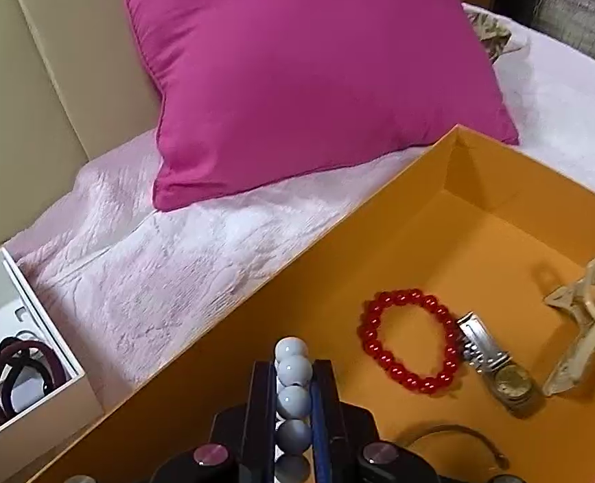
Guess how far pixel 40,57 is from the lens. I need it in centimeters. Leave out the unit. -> 27.5
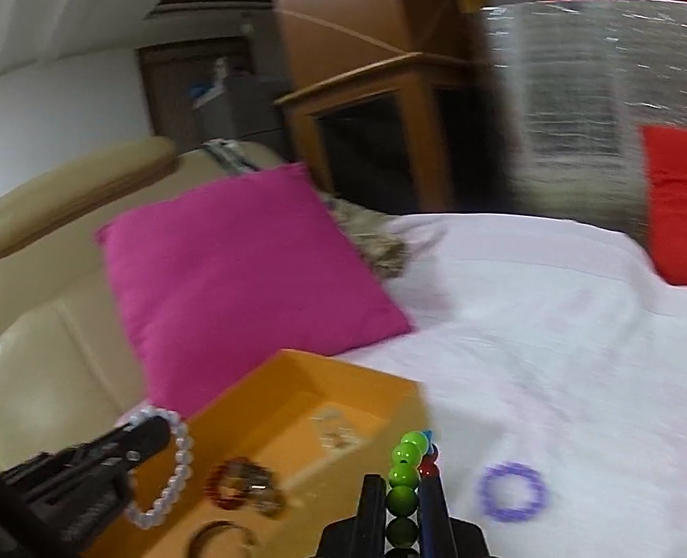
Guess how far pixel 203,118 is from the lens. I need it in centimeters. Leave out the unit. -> 434.3
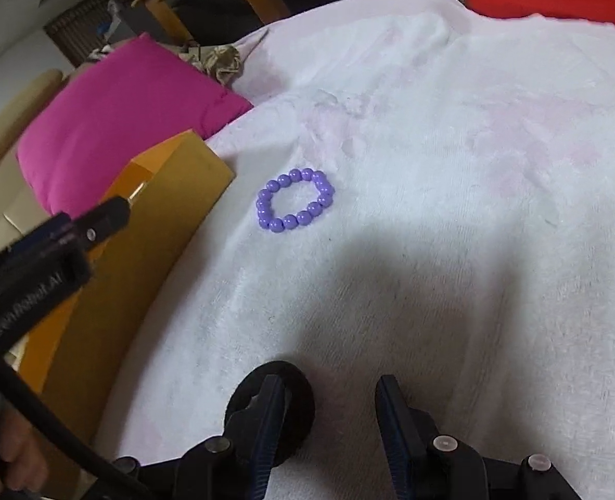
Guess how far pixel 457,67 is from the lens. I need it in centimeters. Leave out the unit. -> 25.4
